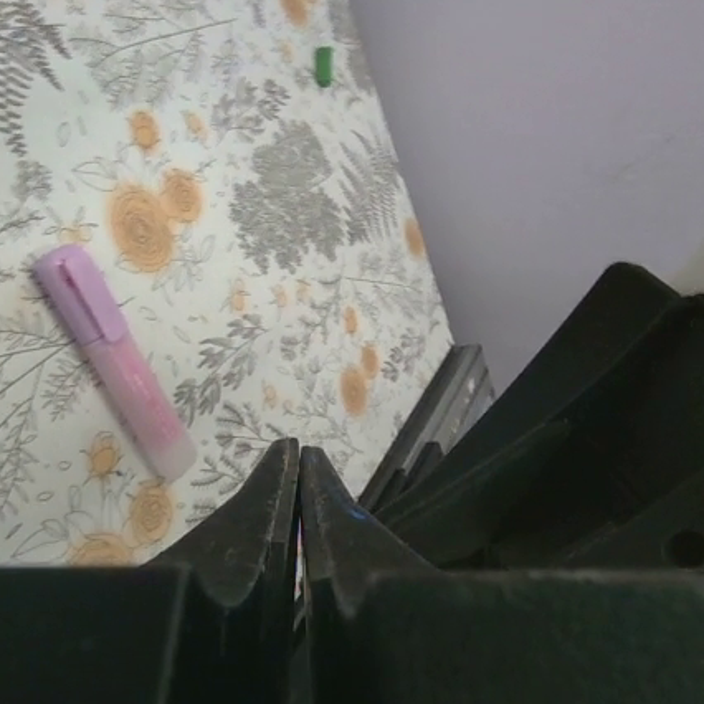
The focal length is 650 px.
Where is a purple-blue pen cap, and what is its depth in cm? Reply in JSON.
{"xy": [70, 275], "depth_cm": 26.7}
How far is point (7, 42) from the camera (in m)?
0.276
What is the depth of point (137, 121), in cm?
33.7
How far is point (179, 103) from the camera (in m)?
0.366
